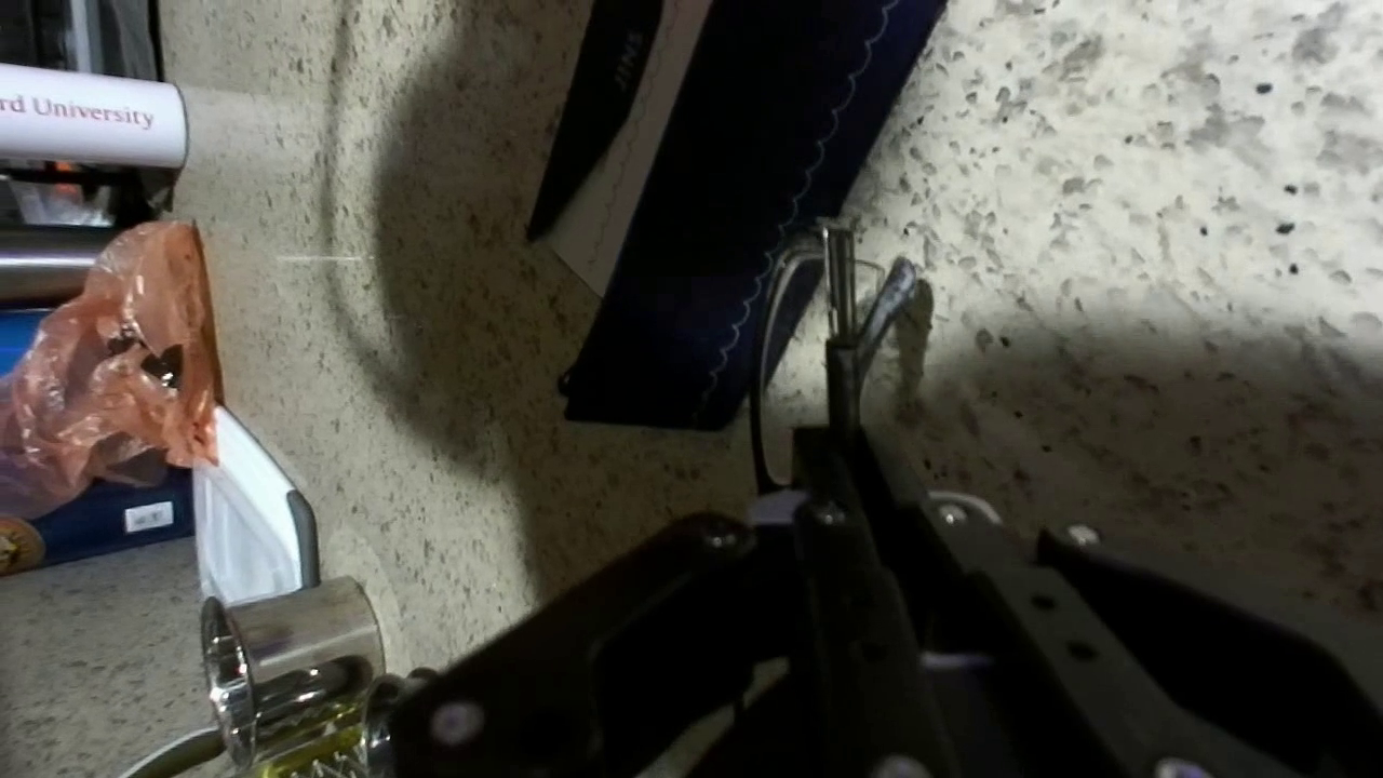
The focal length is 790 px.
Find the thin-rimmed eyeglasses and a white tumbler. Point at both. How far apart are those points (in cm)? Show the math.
Thin-rimmed eyeglasses: at (759, 377), depth ≈ 24.3 cm
White tumbler: at (86, 119), depth ≈ 64.6 cm
Gap across the image ≈ 56.1 cm
Depth gap = 64.6 - 24.3 = 40.3 cm
Straight-line distance = sqrt(gap across the image^2 + depth gap^2) = sqrt(56.1^2 + 40.3^2) = 69.1 cm
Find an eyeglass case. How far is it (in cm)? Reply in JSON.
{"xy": [747, 205], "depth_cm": 21.1}
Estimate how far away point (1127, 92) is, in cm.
17.2
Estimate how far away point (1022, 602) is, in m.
0.097
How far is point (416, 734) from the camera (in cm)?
8.1
